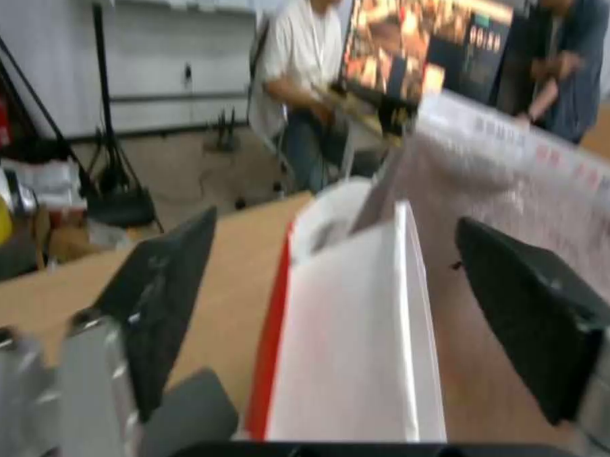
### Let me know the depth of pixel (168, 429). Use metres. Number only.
0.397

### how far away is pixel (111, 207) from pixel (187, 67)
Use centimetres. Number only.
132.9

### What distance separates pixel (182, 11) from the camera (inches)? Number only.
99.2

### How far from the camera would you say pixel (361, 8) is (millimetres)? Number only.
1276

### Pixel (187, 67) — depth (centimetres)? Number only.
270.8

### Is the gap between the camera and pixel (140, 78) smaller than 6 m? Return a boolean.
true

